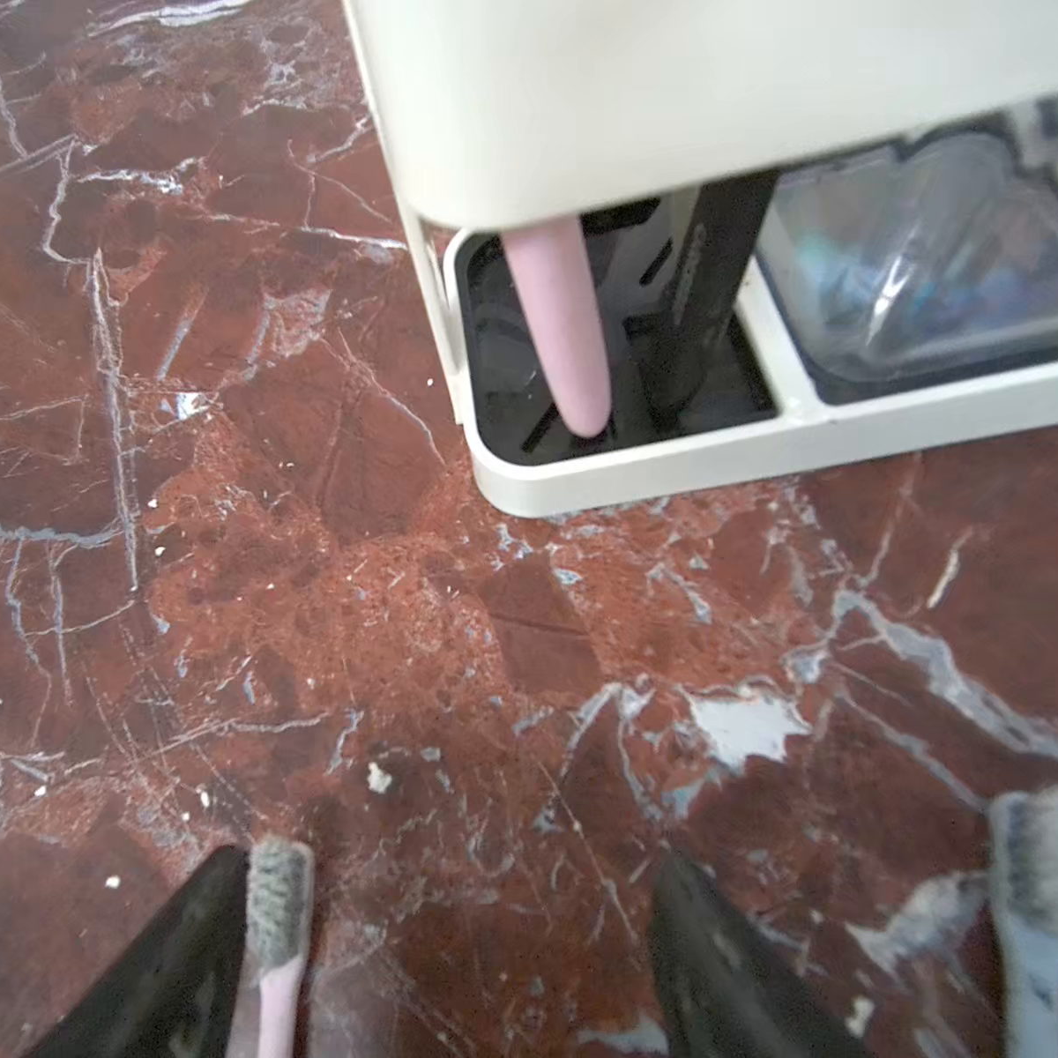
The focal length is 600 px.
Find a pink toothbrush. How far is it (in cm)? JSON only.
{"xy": [542, 248], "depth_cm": 8.7}
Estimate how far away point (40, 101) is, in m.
0.28
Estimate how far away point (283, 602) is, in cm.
15.4
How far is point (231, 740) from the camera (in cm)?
14.3
